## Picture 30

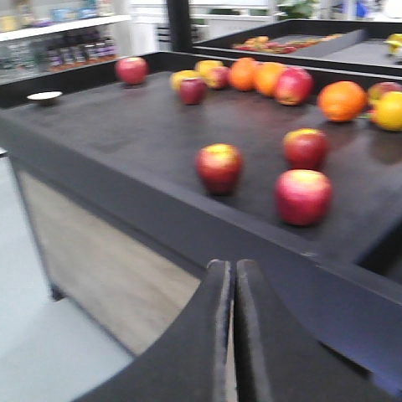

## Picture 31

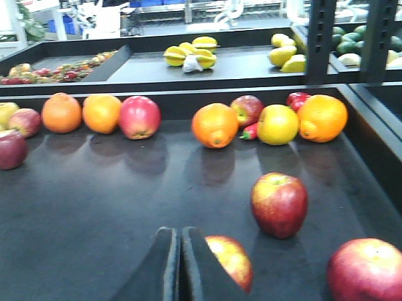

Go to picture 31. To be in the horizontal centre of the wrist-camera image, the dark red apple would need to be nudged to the right.
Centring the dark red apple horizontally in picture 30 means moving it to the left.
